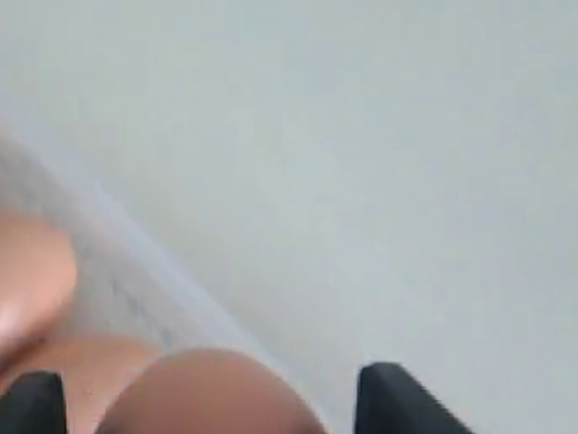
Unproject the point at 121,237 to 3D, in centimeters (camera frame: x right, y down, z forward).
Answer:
(-5.0, 0.6, 24.8)

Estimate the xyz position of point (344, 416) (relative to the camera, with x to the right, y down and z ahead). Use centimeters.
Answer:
(1.5, 5.6, 24.3)

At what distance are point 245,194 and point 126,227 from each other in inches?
1.48

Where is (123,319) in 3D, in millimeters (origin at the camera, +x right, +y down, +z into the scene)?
(-48, 30, 242)

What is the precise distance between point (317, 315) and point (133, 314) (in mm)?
54

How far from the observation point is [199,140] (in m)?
0.258

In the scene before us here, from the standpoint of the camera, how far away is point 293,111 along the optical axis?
26.5cm

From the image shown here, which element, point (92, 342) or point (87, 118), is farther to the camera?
point (87, 118)

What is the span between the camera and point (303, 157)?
0.261 metres

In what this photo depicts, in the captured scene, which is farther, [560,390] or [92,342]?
[560,390]

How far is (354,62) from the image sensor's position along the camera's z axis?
10.67 inches

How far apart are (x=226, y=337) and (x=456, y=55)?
117mm

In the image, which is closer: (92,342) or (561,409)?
(92,342)

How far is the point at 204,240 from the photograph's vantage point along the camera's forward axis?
25.1 cm

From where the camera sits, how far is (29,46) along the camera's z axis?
10.20 inches

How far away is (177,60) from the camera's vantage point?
264 millimetres

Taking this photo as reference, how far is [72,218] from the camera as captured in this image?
0.247m

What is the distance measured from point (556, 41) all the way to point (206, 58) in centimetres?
11.2

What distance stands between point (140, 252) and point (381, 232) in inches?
2.88

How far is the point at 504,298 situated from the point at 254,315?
7.4cm

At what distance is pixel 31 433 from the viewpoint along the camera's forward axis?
9.6 centimetres
